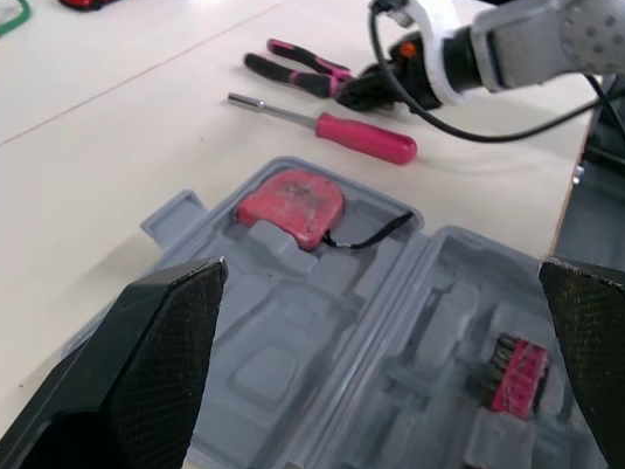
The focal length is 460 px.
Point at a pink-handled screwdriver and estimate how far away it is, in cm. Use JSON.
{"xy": [360, 137], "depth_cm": 38.5}
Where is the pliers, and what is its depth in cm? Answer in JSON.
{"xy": [324, 84], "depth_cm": 43.6}
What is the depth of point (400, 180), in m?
0.37
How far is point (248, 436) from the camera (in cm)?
21.2
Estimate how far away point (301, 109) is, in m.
0.43
